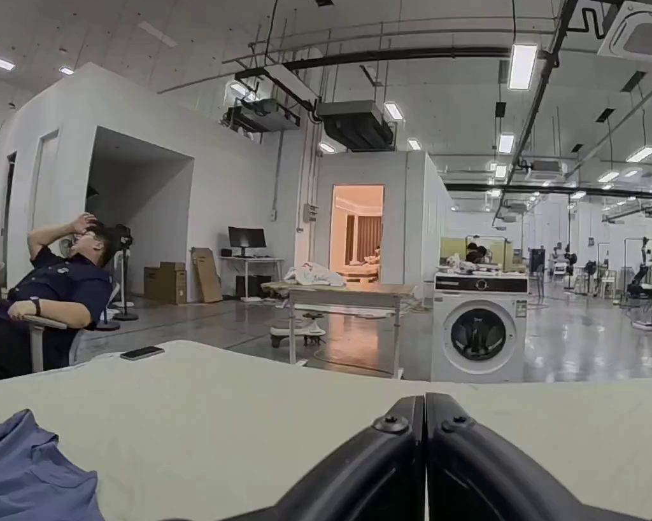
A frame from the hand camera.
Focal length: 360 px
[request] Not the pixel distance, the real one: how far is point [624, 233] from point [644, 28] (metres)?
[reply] 6.14
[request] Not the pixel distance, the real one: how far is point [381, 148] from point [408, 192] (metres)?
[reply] 1.10
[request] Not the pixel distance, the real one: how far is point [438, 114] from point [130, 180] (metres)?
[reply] 7.48
